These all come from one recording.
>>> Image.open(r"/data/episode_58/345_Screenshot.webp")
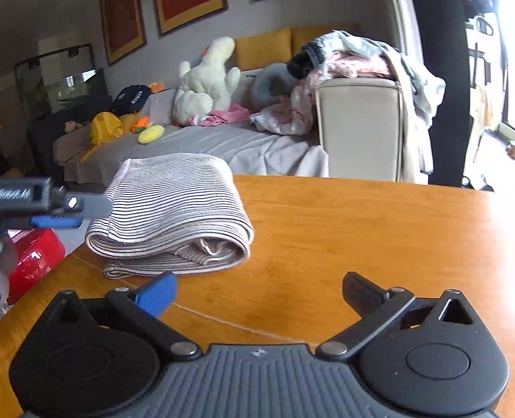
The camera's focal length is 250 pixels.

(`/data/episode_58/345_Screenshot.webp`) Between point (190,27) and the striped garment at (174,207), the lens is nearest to the striped garment at (174,207).
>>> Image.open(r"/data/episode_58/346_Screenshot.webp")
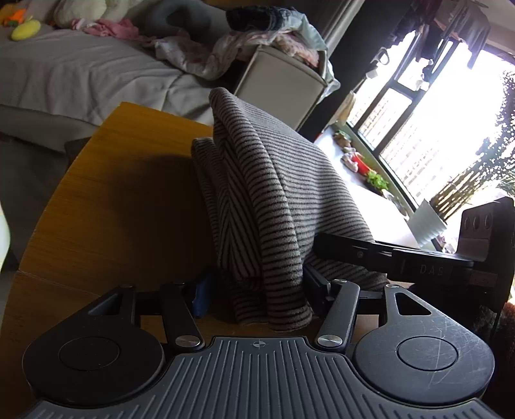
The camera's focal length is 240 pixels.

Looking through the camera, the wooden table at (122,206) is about seventeen centimetres away.
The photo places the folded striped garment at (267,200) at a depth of thirteen centimetres.
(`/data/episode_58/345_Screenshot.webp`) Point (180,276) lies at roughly twenty-three centimetres from the camera.
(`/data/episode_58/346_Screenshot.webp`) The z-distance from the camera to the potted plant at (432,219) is one hundred forty-six centimetres.
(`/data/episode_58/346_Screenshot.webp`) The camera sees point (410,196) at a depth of two hundred fourteen centimetres.
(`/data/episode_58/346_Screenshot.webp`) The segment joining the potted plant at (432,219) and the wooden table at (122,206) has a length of one hundred ninety centimetres.
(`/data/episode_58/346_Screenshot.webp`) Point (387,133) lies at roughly two hundred sixty-three centimetres from the camera.
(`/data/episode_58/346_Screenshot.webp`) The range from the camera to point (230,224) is thirteen centimetres.
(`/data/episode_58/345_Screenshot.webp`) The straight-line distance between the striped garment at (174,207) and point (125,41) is two hundred fifty-four centimetres.
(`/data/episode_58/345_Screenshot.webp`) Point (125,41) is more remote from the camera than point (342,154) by one hundred twelve centimetres.
